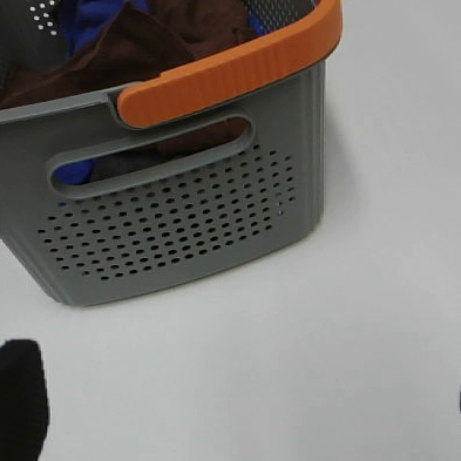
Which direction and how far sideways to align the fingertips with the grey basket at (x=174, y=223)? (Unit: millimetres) 46mm left
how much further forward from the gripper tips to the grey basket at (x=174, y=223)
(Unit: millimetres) about 259mm
